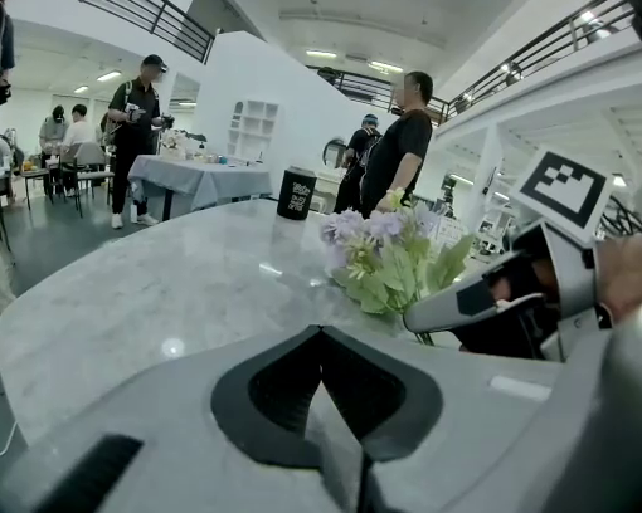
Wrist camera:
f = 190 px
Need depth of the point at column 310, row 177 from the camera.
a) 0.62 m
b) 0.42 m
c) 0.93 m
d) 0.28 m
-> b
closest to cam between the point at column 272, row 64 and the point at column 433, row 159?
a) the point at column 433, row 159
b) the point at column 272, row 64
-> b
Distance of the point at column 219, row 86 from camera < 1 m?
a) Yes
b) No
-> b
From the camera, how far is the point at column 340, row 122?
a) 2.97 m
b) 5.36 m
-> a
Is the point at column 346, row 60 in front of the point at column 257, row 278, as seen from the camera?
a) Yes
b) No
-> b
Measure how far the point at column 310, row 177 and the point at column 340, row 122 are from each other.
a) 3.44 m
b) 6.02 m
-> a
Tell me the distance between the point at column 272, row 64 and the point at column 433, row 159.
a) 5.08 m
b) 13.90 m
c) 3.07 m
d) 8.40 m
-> a
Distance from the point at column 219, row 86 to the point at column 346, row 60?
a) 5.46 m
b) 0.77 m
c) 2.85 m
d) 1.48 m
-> a
